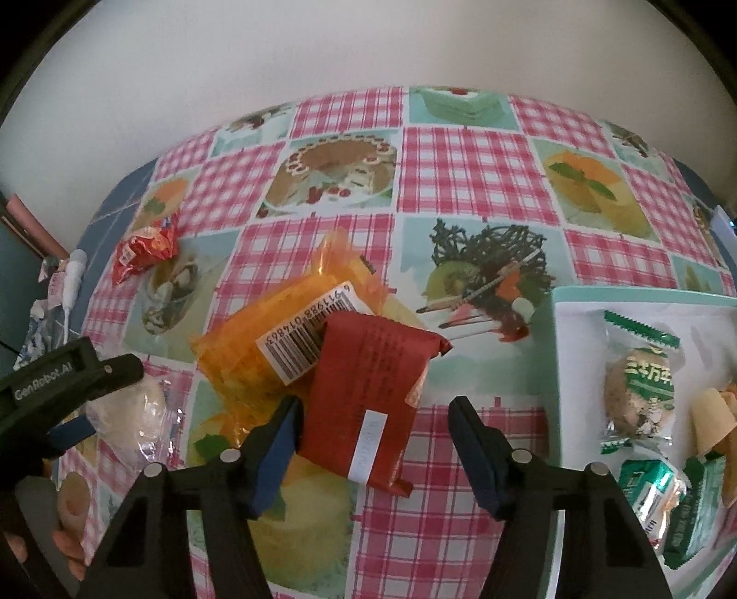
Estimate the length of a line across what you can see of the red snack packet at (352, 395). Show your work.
True size ≈ 3.9 cm
Edges: (313, 384), (415, 413)
Apparent size = √((415 − 313)² + (413 − 384)²) = 106 px
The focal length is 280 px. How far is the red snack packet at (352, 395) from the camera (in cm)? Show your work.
Depth = focal length × true size ÷ apparent size = 280 × 3.9 ÷ 106 = 10.3 cm
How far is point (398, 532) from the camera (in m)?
0.110
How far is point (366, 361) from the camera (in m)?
0.100
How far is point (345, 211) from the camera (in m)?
0.193
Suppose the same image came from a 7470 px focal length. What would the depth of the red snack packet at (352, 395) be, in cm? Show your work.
Depth = focal length × true size ÷ apparent size = 7470 × 3.9 ÷ 106 = 274.8 cm
